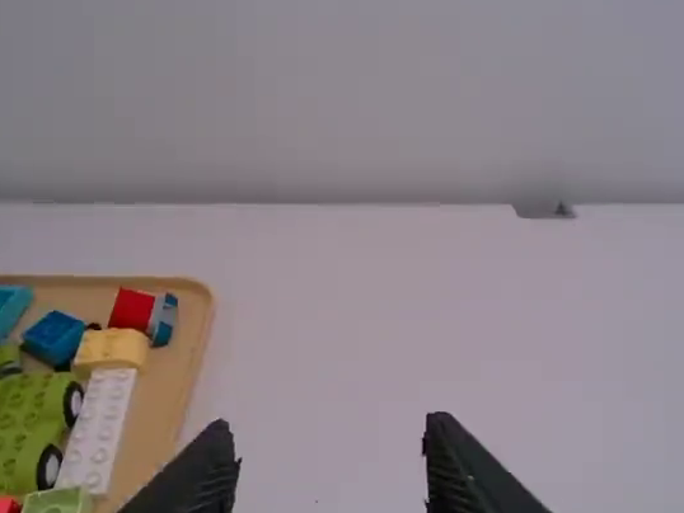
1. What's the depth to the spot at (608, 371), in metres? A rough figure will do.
0.39 m
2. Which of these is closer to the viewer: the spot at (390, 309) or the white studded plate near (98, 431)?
The white studded plate near (98, 431)
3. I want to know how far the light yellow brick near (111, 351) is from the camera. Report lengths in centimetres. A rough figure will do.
36 cm
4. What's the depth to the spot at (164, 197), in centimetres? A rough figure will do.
59 cm
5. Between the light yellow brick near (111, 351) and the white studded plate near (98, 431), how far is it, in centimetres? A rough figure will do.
6 cm
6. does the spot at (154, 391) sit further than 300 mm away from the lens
Yes
